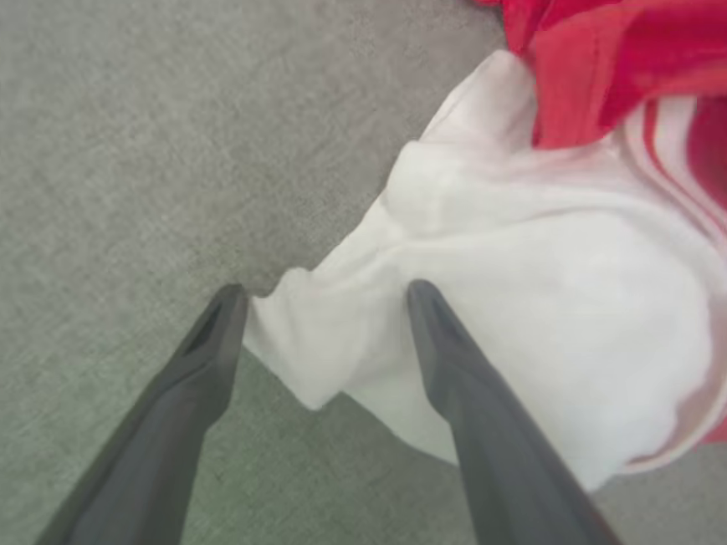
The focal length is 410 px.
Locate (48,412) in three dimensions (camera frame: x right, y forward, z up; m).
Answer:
(-0.081, 0.100, -0.036)

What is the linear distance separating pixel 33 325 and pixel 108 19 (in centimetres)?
9.6

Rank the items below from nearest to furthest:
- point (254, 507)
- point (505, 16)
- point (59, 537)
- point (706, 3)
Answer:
point (59, 537) → point (706, 3) → point (254, 507) → point (505, 16)

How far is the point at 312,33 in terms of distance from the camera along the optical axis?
0.419ft

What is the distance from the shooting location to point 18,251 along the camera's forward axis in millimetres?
105

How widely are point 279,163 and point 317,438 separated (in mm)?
78

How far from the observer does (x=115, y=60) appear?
0.387 feet

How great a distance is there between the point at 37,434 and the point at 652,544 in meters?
0.182

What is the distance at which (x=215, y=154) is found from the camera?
11.7 centimetres

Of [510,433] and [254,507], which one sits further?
[254,507]

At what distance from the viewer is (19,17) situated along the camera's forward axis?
11.7cm

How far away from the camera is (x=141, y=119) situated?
0.380 ft

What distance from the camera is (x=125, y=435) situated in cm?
6.2

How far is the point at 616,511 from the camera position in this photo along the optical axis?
125 mm

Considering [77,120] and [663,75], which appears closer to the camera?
[663,75]

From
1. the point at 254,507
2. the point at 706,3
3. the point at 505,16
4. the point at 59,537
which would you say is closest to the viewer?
the point at 59,537

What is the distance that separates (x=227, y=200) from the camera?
4.54 inches

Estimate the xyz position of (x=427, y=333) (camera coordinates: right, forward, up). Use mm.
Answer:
(13, 85, -12)

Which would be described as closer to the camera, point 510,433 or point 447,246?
point 510,433

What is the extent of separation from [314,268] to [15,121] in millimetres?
98

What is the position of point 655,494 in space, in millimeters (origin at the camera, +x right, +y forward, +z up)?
(92, 129, -70)

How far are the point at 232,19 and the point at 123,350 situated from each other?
10.6cm
